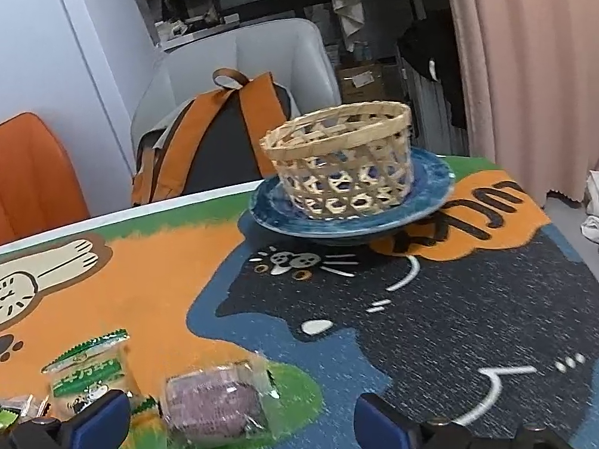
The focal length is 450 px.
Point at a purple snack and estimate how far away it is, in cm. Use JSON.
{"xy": [218, 399], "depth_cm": 20.2}
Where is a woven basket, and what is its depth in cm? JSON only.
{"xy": [343, 160], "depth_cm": 26.7}
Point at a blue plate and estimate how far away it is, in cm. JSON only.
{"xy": [430, 181], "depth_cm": 29.7}
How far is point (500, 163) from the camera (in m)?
1.326
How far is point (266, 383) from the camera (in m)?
0.216
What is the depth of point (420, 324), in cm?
23.0
